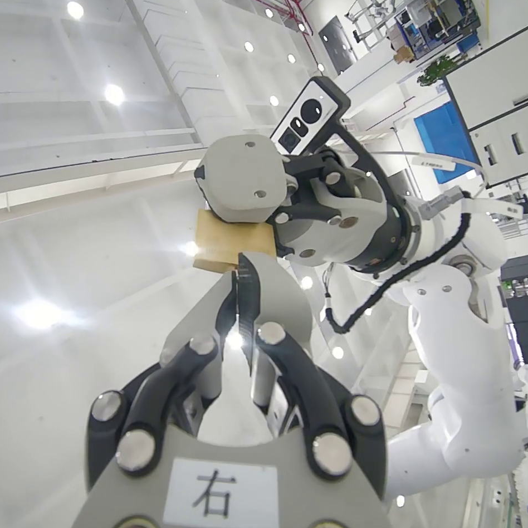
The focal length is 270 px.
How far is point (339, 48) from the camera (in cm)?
484.1
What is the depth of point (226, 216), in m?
0.140
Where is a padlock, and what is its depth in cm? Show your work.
Position in the image: (222, 243)
Endpoints: (195, 239), (275, 250)
Size in pixels = √((275 − 195)² + (250 − 239)²) = 81 px
Physical size ≈ 4.4 cm
Distance from the camera = focal length × physical size ÷ size in pixels = 270 × 4.4 ÷ 81 = 14.7 cm
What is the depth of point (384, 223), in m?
0.182
